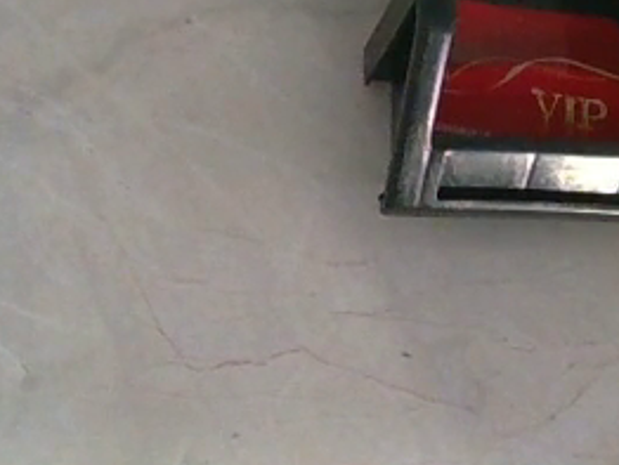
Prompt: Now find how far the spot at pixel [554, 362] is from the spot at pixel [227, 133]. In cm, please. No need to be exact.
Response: Roughly 13 centimetres.

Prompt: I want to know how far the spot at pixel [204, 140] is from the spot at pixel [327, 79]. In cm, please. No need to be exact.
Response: It comes to 5 centimetres.

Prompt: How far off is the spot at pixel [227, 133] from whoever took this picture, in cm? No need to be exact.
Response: It's about 31 centimetres away.

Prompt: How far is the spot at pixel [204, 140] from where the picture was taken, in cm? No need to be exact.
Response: It's roughly 31 centimetres from the lens.

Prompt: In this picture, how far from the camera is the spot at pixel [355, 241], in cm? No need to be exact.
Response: About 31 centimetres from the camera.

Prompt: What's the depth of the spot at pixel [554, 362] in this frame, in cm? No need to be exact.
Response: Roughly 31 centimetres from the viewpoint.

